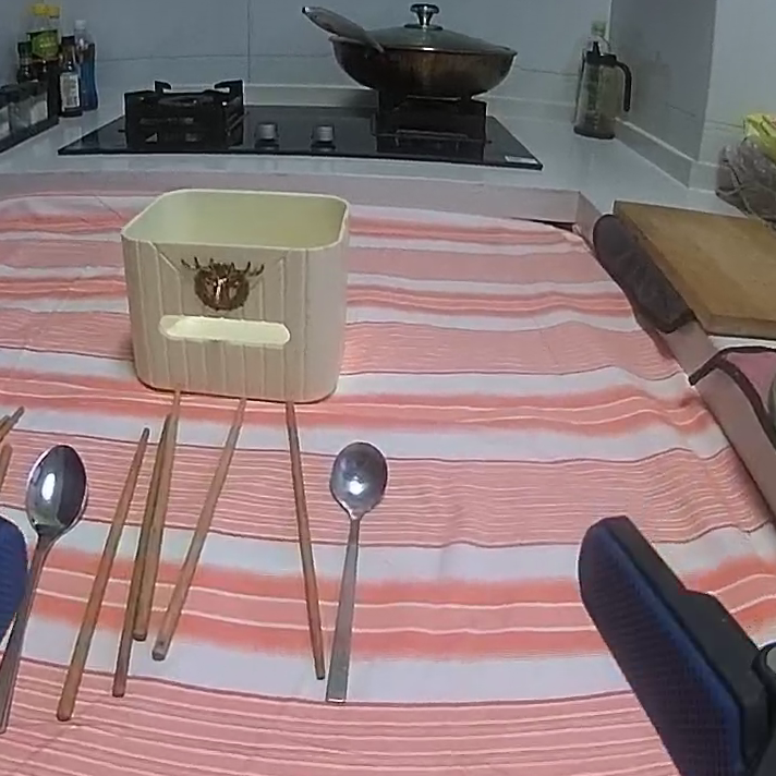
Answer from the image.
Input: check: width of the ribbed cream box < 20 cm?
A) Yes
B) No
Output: A
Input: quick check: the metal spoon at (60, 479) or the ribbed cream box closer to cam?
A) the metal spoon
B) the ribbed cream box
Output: A
